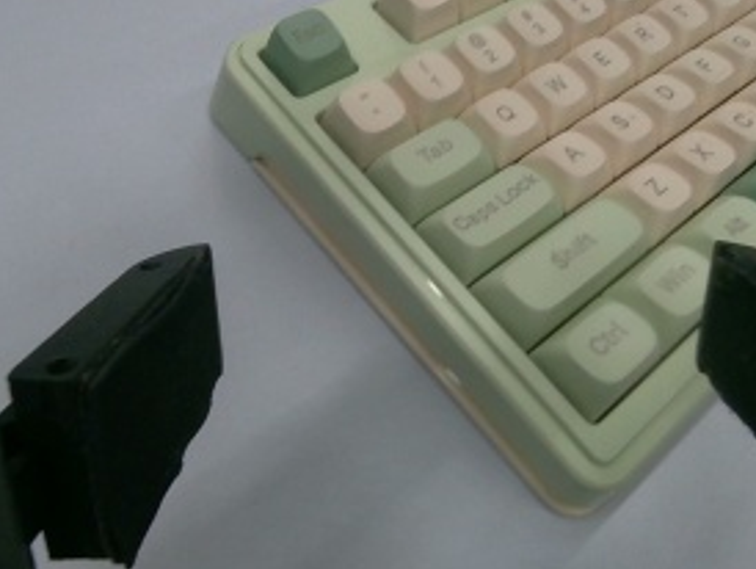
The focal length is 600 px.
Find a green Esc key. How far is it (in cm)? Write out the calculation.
Position in the image: (304, 53)
Edges: (270, 70), (339, 35)
Size in pixels = √((339 − 270)² + (70 − 35)²) = 77 px
Real size ≈ 2.0 cm
Depth = focal length × real size ÷ size in pixels = 600 × 2.0 ÷ 77 = 15.6 cm
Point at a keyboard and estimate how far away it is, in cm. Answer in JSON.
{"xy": [630, 87], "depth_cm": 16.8}
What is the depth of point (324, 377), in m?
0.142
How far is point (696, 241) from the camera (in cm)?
13.6
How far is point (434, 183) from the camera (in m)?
0.137
